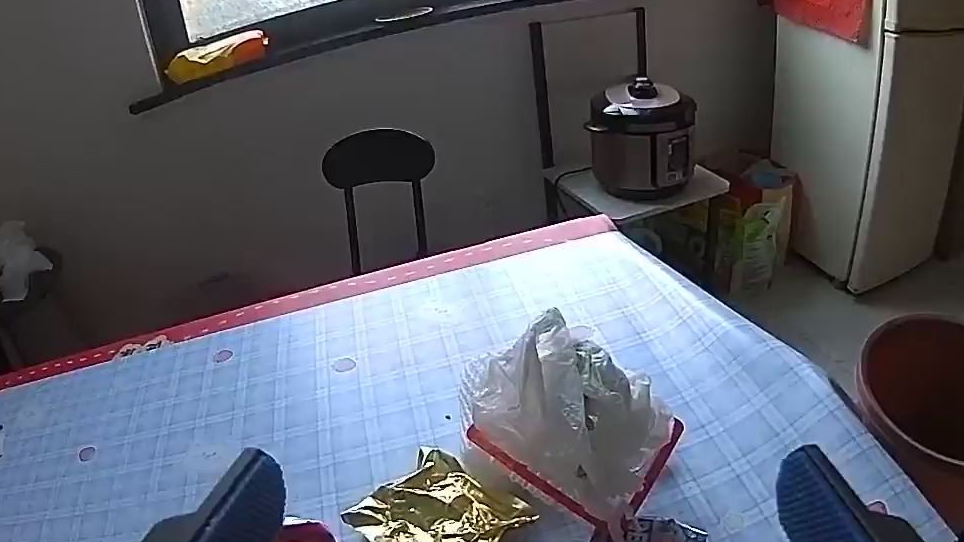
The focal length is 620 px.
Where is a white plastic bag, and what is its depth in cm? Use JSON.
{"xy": [590, 426], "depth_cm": 42.1}
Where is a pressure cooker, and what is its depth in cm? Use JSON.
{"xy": [640, 123], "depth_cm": 141.1}
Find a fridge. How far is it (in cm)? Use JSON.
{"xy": [862, 119], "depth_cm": 152.4}
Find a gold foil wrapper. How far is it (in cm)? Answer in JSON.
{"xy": [434, 520], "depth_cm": 48.9}
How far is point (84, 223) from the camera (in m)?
1.239
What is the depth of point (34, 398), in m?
0.660
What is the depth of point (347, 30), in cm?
143.9
